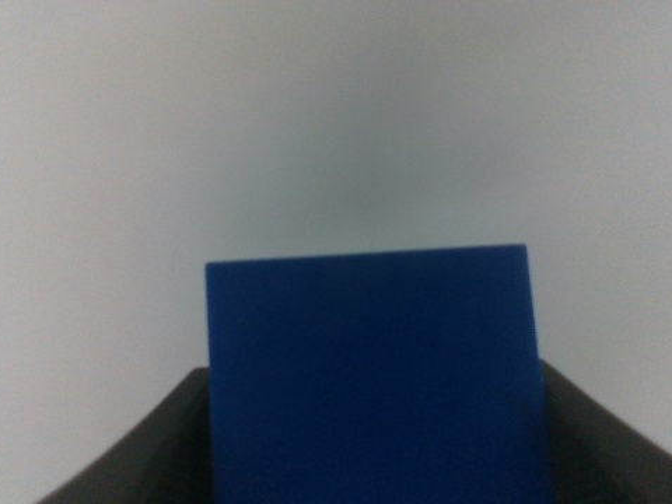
Q1. depth of the blue cube at 375,370
Reply in plain English.
A1. From the viewpoint of this photo, the blue cube at 375,370 is 96 millimeters away.

Q2. distance between the blue cube at 375,370 and the surface at 231,307? Reply in plain English.
A2. The distance from the blue cube at 375,370 to the surface at 231,307 is 24 millimeters.

Q3. Tell me how far it is between the surface at 177,111 and the surface at 49,291. Reply in plain English.
A3. From the surface at 177,111 to the surface at 49,291 it is 71 millimeters.

Q4. Estimate the distance between the camera and the surface at 177,111. Reply in plain English.
A4. Judging by eye, the surface at 177,111 is 212 millimeters from the camera.

